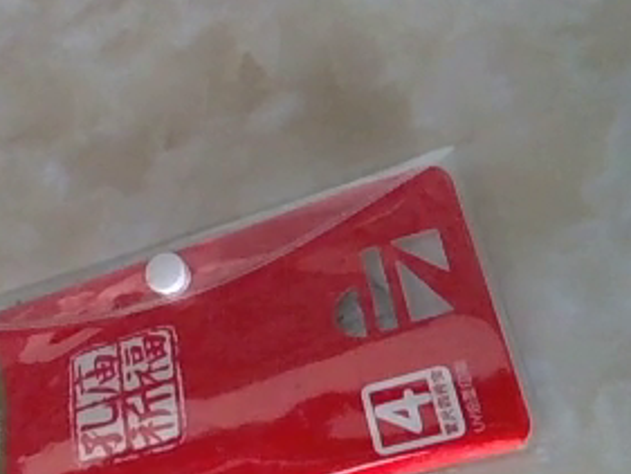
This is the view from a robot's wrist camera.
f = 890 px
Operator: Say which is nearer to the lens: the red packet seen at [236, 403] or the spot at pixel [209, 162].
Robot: The red packet seen at [236, 403].
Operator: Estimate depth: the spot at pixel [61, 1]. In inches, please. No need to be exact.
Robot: 13 inches.
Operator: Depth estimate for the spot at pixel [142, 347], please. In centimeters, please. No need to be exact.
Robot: 25 centimeters.
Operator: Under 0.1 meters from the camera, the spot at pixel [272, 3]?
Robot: No.
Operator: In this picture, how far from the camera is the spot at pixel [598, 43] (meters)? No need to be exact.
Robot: 0.26 meters.
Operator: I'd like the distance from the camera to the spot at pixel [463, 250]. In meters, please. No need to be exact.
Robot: 0.23 meters.
